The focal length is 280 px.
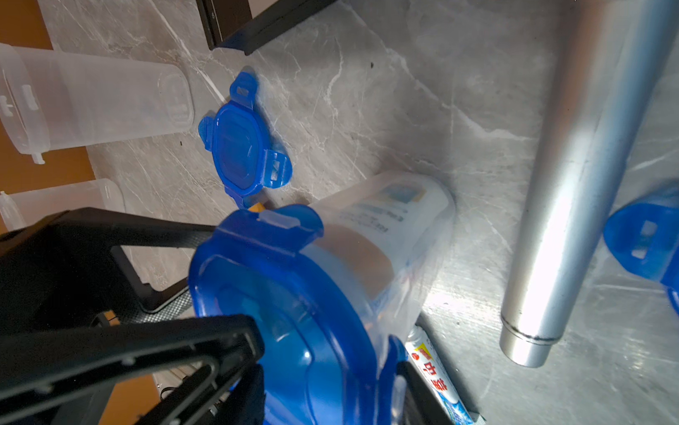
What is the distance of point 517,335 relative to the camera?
164 mm

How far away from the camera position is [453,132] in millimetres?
179

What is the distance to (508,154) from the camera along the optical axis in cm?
16.7

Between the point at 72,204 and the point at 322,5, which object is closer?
the point at 322,5

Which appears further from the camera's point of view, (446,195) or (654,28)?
(446,195)

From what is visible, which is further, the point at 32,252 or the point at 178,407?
the point at 32,252

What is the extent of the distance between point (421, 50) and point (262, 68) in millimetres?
138

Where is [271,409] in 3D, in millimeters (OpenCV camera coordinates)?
(-25, 66, 98)

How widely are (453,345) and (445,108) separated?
0.166 m

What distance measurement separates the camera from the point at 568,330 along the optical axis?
0.177m

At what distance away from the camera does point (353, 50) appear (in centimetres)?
19.7

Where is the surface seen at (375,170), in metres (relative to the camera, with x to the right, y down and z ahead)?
(0.027, -0.030, 0.213)

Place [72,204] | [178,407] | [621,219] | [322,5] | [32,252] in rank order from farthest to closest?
[72,204] > [322,5] > [621,219] > [32,252] > [178,407]

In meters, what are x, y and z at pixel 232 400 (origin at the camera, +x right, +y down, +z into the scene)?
(-0.029, 0.048, 0.074)

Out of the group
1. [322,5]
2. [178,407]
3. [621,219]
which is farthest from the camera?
[322,5]

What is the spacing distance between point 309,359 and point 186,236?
83 millimetres

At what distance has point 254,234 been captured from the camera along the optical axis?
0.085m

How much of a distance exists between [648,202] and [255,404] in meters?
0.192

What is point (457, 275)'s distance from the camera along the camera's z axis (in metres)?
0.204

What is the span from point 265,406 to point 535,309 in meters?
0.145

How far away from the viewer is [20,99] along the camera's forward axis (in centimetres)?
19.1

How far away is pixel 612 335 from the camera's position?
0.543 ft

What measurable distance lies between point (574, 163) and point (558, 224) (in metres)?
0.028
